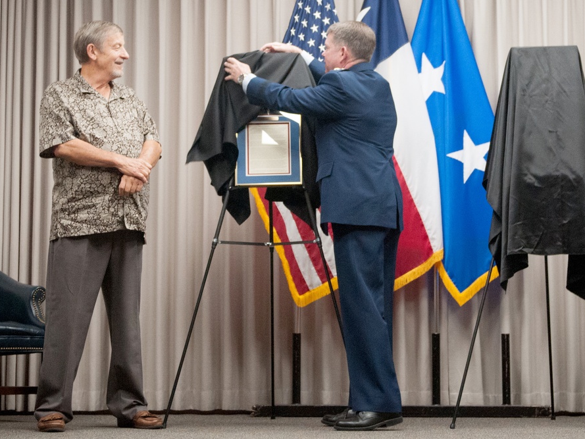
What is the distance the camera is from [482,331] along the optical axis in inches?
143

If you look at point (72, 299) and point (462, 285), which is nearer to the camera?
point (72, 299)

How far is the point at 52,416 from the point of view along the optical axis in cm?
268

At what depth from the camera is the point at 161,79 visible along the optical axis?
3925 mm

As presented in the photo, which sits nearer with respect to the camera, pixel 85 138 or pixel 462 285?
pixel 85 138

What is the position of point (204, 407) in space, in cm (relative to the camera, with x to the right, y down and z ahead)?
(-45, 98, 369)

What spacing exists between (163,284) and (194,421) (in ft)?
2.87

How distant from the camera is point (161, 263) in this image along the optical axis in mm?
3835

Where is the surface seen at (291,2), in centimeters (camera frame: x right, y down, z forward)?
(-1, -119, 389)

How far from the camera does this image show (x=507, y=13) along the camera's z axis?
3.76 m

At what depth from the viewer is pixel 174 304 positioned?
3807 millimetres

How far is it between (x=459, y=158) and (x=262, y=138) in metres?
1.12

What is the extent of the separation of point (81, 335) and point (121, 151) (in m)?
0.76

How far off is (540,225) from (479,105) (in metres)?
0.91

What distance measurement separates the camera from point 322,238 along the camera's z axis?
367 cm

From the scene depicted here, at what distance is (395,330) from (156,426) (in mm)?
1393

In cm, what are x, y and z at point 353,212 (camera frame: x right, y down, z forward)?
(23, -3, 273)

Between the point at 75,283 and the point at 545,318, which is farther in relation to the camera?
the point at 545,318

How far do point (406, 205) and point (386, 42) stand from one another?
868 mm

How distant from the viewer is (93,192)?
284 cm

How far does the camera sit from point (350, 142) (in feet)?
9.21
